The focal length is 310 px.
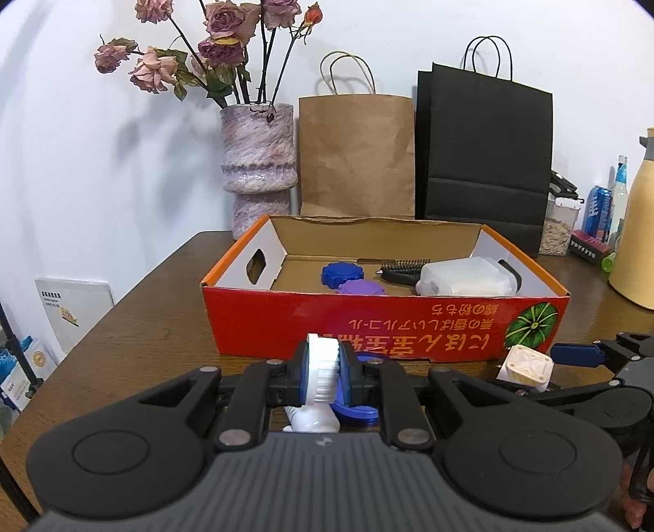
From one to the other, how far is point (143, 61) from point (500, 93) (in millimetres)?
564

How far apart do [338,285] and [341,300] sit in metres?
0.150

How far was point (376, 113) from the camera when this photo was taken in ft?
1.538

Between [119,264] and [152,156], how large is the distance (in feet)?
1.034

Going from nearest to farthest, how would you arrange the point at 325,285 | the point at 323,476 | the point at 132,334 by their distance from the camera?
the point at 323,476, the point at 132,334, the point at 325,285

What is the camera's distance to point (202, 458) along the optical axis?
0.161 feet

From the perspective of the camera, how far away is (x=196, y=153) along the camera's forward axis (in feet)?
1.855

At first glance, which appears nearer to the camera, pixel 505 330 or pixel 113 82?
pixel 505 330

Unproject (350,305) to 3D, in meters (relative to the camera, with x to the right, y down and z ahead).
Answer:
(0.019, 0.023, 0.224)

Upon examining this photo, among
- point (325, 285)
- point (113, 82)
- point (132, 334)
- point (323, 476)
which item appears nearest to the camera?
point (323, 476)

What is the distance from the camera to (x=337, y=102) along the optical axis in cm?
47.5

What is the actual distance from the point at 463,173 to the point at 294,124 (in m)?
0.318

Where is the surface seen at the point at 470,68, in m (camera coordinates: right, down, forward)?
(0.293, -0.412, 0.461)

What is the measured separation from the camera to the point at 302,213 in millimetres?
550

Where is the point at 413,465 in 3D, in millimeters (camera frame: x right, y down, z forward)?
(17, 38, 50)

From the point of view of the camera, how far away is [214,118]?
0.534 meters

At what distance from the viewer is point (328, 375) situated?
0.123 m

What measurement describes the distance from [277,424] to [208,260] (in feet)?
1.087

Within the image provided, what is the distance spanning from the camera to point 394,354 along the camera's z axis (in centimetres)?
24.6

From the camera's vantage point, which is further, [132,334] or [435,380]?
[132,334]

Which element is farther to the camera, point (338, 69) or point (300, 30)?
point (338, 69)

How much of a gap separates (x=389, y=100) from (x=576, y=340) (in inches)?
18.26

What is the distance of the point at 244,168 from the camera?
45.1 cm
